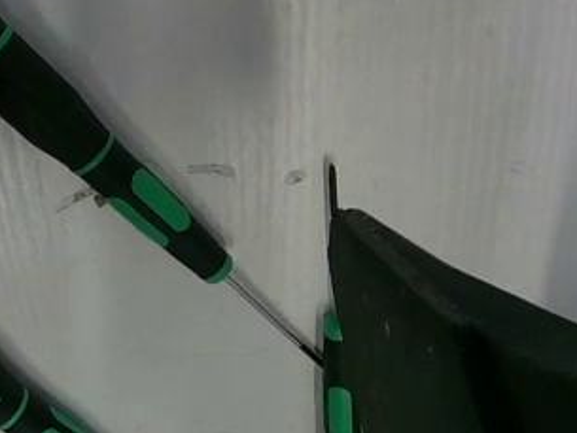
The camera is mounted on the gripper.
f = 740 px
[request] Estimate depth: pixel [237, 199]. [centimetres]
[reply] That's 19.8 cm.
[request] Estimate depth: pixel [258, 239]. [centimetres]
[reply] That's 20.6 cm.
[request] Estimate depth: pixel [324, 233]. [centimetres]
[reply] That's 21.0 cm.
